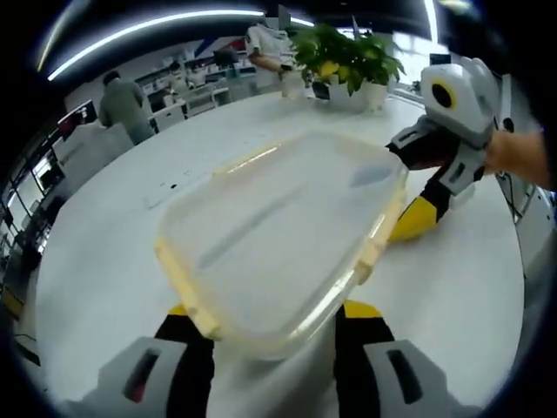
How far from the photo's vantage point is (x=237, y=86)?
2.186 meters

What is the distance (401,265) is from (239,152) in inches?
11.83

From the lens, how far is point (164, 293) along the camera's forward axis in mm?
137

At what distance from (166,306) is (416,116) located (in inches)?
37.73

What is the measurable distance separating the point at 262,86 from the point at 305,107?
0.894m

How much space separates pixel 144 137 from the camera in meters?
1.598

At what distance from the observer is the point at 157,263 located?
0.162 m

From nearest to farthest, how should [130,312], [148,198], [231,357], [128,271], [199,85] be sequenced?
[231,357]
[130,312]
[128,271]
[148,198]
[199,85]

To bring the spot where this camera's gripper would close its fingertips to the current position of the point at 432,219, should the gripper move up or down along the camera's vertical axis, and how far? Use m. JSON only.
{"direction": "up", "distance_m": 0.048}

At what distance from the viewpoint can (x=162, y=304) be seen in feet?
0.424

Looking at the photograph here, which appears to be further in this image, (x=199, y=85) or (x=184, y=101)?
(x=199, y=85)

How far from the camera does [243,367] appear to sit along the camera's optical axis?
0.093 meters

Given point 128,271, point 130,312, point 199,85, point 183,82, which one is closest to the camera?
point 130,312

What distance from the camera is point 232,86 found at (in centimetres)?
217.8

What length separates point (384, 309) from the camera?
110 mm

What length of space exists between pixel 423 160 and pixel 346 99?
18.27 inches

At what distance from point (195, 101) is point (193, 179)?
8.783ft

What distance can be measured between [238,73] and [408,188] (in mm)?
4266

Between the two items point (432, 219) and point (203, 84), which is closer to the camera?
point (432, 219)

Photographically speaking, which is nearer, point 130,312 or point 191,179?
point 130,312

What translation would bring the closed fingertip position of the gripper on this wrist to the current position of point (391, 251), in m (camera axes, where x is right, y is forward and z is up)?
(0.110, 0.020, 0.018)

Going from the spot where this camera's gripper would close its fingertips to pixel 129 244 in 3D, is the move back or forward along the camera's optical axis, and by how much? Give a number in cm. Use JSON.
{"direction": "forward", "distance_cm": 6.1}

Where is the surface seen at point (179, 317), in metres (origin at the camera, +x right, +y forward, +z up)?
(-0.052, 0.079, -0.055)

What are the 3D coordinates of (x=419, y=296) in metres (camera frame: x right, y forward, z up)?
(0.121, 0.108, -0.068)

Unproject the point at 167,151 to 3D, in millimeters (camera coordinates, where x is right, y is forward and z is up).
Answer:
(-284, 401, 169)

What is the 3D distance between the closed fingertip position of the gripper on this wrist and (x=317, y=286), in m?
0.033

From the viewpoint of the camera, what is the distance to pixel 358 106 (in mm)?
474
